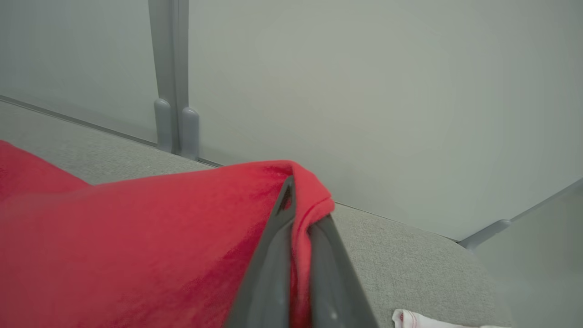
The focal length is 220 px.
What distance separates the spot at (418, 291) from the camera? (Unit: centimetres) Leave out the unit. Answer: 25.1
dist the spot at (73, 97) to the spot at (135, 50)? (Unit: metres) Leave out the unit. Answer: 0.262
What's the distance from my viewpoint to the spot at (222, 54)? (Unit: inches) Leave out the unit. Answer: 17.0
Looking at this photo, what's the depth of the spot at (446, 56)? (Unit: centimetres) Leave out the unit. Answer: 37.7
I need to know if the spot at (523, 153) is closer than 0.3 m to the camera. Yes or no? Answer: no
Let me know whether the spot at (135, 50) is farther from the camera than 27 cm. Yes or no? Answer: yes
